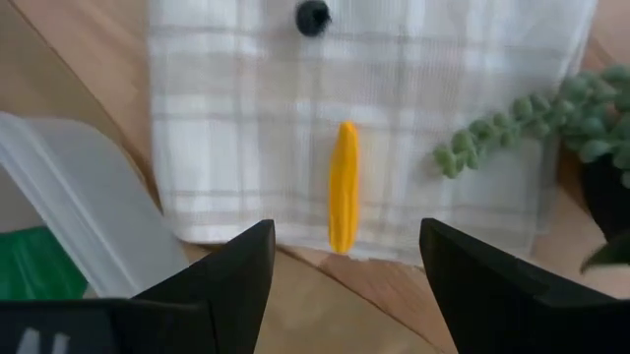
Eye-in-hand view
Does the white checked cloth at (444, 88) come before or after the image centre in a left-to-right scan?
after
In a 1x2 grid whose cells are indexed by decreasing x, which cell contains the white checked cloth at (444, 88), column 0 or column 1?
column 0
